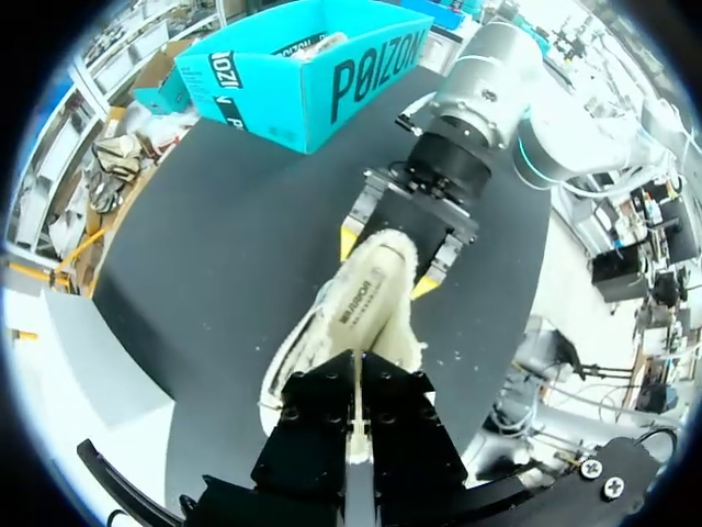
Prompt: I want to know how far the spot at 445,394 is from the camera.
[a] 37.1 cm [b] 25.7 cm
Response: [b]

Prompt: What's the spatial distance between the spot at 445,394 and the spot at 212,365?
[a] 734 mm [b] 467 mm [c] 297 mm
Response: [c]

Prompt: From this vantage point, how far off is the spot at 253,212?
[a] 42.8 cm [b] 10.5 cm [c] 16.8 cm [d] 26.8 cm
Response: [d]

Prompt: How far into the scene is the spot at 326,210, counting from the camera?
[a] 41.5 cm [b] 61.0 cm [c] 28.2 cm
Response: [c]

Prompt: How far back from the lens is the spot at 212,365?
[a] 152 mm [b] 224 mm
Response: [b]

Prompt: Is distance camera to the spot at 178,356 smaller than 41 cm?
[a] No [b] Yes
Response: [b]

